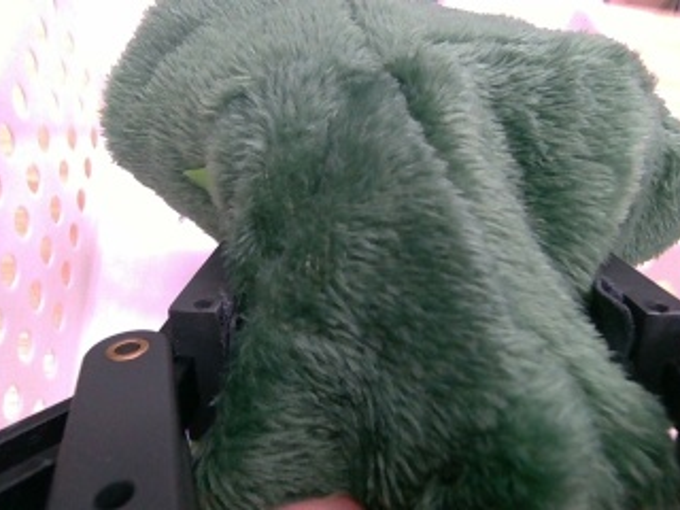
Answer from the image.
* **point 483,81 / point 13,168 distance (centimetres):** 12.7
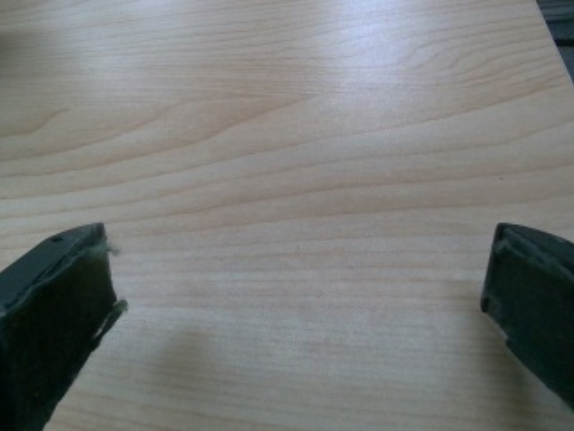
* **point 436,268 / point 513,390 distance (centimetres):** 3.3
